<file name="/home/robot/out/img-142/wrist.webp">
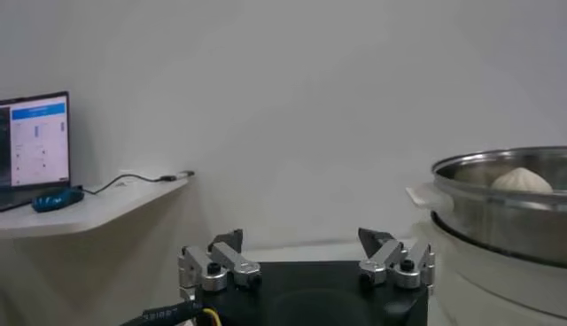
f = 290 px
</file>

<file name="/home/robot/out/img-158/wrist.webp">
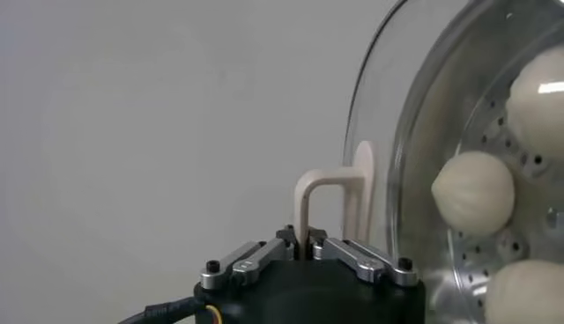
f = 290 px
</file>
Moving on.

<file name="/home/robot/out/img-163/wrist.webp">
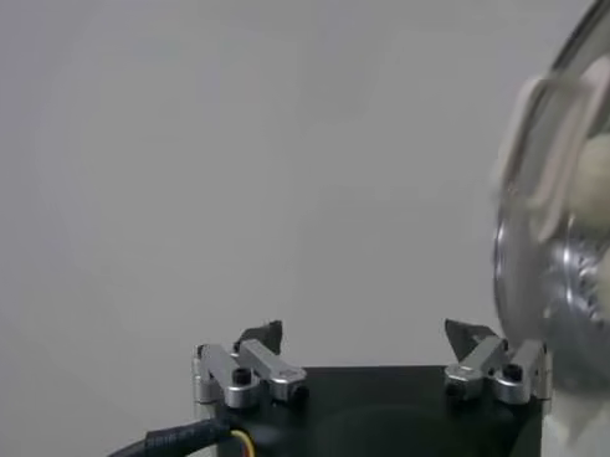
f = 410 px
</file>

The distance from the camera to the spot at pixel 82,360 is 63.7 centimetres.
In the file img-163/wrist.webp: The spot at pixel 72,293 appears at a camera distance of 62.8 centimetres.
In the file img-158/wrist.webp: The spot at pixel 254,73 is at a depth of 47.7 centimetres.
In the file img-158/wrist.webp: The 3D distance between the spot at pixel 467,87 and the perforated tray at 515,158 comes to 7.7 centimetres.
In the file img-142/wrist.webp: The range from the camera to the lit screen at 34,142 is 73.8 centimetres.
